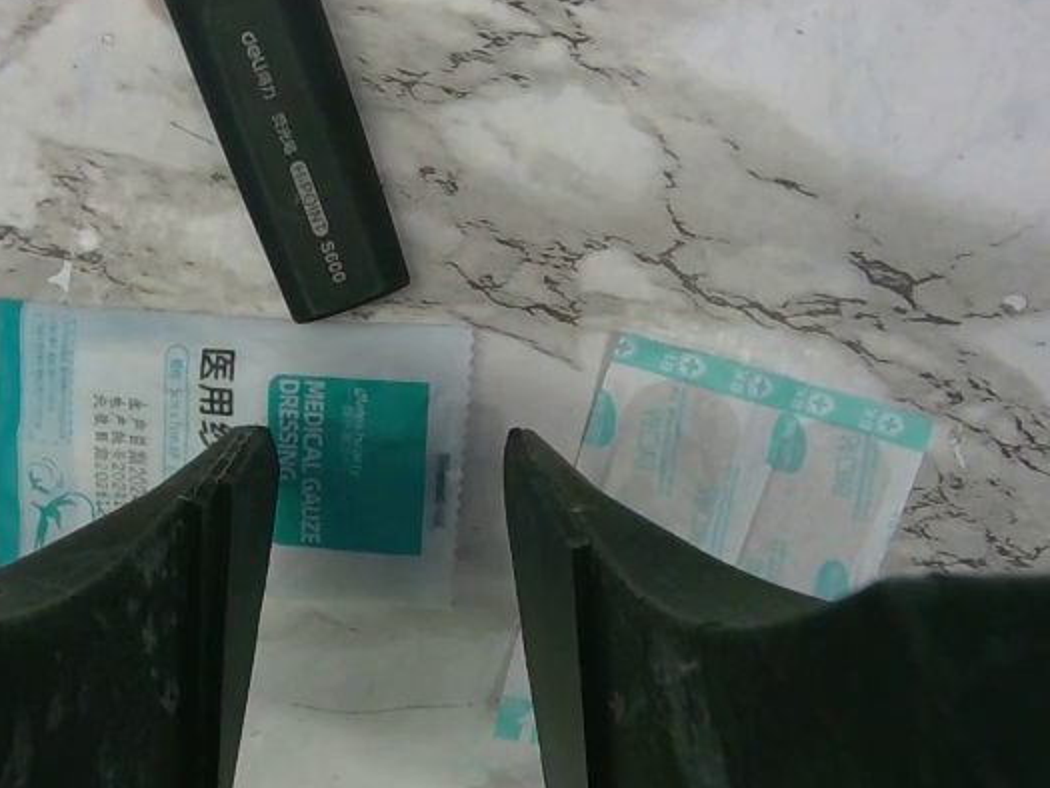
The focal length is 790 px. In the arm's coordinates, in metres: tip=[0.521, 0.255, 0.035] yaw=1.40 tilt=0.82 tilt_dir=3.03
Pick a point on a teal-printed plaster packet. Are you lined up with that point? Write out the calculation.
Teal-printed plaster packet: at (111, 399)
Spot straight below the gripper: (390, 440)
Gap right in the image ≈ -0.057 m
Gap up in the image ≈ 0.008 m
Image right, in the arm's axes = (cos(yaw), sin(yaw)) = (cos(1.40), sin(1.40)) = (0.170, 0.985)
Image up, in the arm's axes = (-sin(yaw), cos(yaw)) = (-0.985, 0.170)
Move = gap right · image right + gap up · image up = -0.057 · (0.170, 0.985) + 0.008 · (-0.985, 0.170) = (-0.018, -0.055) m
New position = tip + move = (0.521, 0.255) + (-0.018, -0.055) = (0.503, 0.200) m
Distance to move = √((-0.018)² + (-0.055)²) = 0.058 m
Lined up (within 0.02 m)? 0.058 ≥ 0.02, so no
